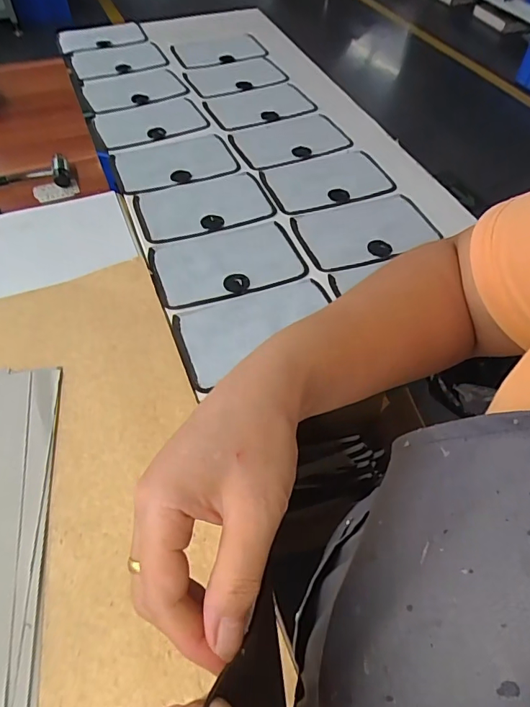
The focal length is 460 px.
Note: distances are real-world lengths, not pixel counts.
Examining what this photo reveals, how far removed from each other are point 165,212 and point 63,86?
0.52m

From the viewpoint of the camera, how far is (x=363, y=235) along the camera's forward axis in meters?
0.72

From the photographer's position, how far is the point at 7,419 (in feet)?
1.74

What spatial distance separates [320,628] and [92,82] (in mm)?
1165

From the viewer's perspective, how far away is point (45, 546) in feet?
1.52

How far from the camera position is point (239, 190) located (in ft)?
2.61

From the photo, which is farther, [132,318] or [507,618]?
[132,318]

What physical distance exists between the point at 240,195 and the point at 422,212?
306mm

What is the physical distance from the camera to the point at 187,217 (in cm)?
74.0

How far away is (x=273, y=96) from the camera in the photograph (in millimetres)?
1020

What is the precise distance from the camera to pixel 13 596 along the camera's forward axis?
43.0 centimetres

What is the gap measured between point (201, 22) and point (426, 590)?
56.63 inches

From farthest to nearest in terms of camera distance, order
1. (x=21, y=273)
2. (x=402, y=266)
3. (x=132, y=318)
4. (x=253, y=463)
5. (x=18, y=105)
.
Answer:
(x=18, y=105), (x=21, y=273), (x=132, y=318), (x=402, y=266), (x=253, y=463)

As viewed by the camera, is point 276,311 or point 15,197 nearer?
point 276,311

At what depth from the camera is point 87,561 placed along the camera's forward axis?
1.479 feet

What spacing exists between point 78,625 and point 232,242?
0.53 metres

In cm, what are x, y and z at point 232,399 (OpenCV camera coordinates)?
(-1.4, 2.0, 19.9)

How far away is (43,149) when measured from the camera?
2.899 feet

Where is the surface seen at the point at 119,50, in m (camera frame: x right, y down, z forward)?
(-0.359, -0.750, 1.137)

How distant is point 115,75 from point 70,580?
42.42 inches

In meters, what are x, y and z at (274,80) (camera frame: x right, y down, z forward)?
(0.022, -0.609, 1.029)

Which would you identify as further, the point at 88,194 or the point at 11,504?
the point at 88,194

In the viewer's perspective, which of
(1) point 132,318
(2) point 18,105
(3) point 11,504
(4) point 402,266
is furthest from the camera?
(2) point 18,105
